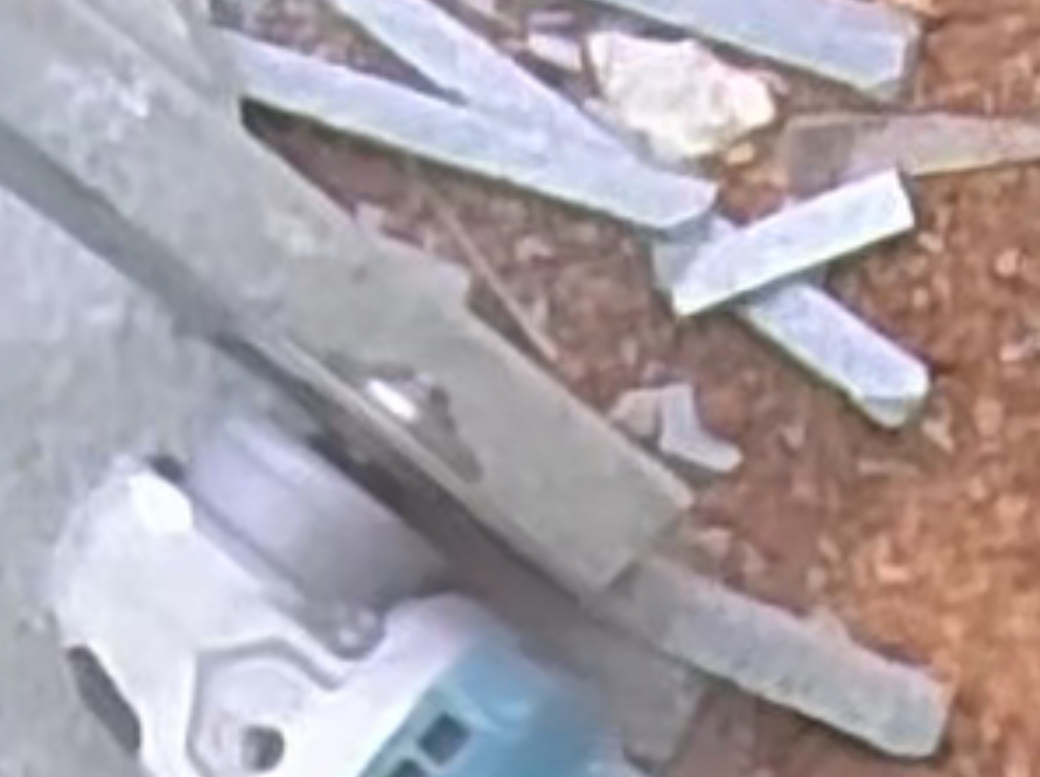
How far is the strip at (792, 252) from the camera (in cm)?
49.6
